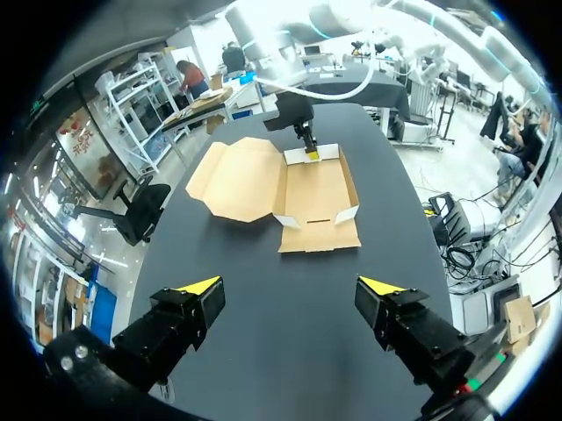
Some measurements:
distance camera to the spot at pixel (x=301, y=130): 0.366 meters
less depth (the spot at pixel (x=228, y=89) vs the spot at pixel (x=214, y=360)): the spot at pixel (x=214, y=360)
lens-to-spot at pixel (x=140, y=147) distance: 1.868 meters
closer: the spot at pixel (x=152, y=158) or the spot at pixel (x=342, y=208): the spot at pixel (x=342, y=208)
the spot at pixel (x=242, y=310) depth estimate: 0.283 meters
the spot at pixel (x=140, y=147) / the spot at pixel (x=152, y=158) distance: 0.320 meters
